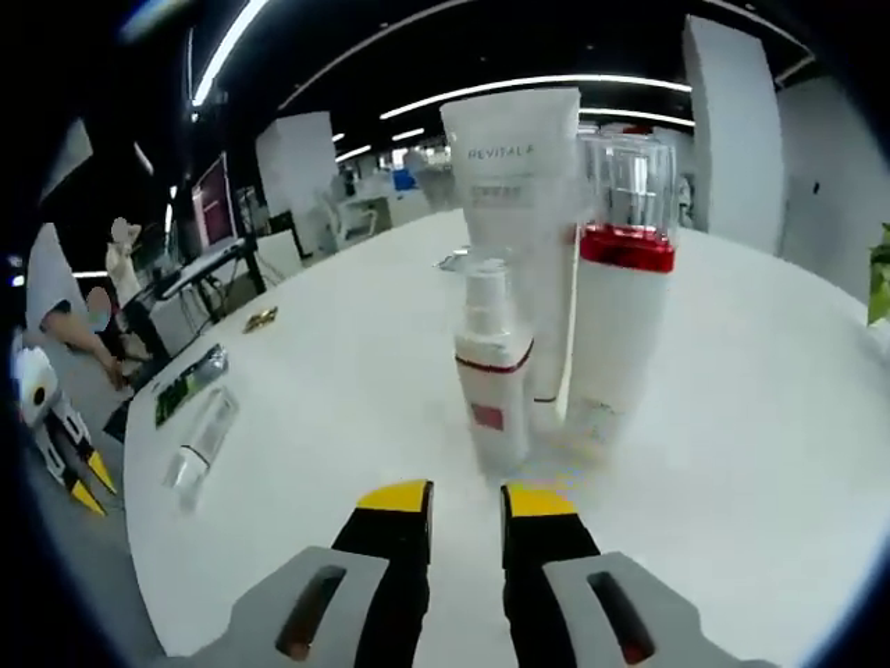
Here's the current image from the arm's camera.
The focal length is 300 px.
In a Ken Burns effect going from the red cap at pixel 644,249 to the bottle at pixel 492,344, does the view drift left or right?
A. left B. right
A
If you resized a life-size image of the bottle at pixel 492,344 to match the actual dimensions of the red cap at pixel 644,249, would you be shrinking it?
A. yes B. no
A
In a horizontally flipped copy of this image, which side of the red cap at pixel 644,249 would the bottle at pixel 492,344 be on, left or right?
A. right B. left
A
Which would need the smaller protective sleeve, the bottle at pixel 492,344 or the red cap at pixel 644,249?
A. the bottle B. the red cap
B
